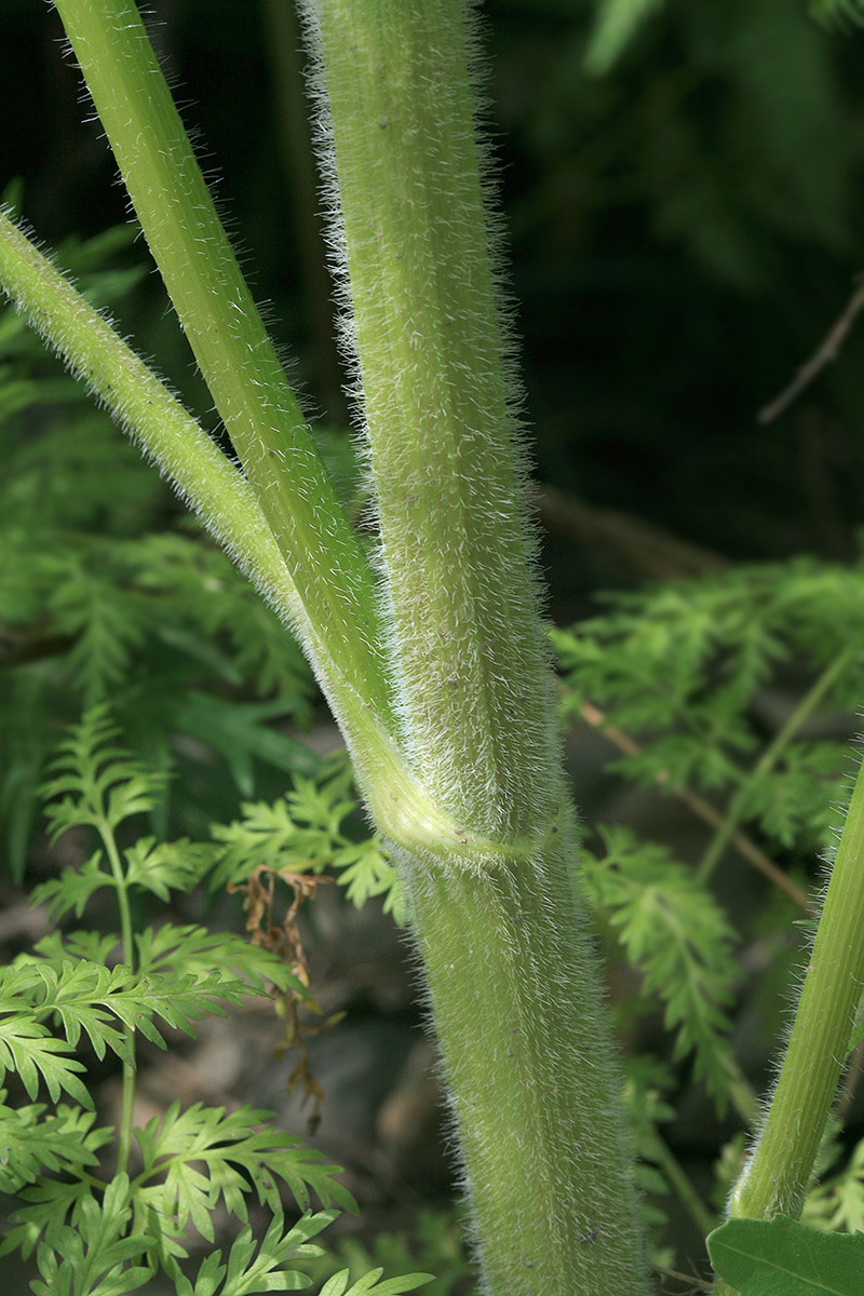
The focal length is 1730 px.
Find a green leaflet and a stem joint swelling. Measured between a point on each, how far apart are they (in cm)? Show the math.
Green leaflet: at (671, 946), depth ≈ 32.9 cm
Stem joint swelling: at (453, 836), depth ≈ 24.8 cm
Gap in the image plane ≈ 5.2 cm
Depth gap = 32.9 - 24.8 = 8.1 cm
Total distance = √(gap in the image plane² + depth gap²) = √(5.2² + 8.1²) = 9.6 cm
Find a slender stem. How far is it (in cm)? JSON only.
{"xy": [125, 1028], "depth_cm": 28.9}
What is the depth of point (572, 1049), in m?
0.258
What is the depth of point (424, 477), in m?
0.241
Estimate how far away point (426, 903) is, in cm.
25.6
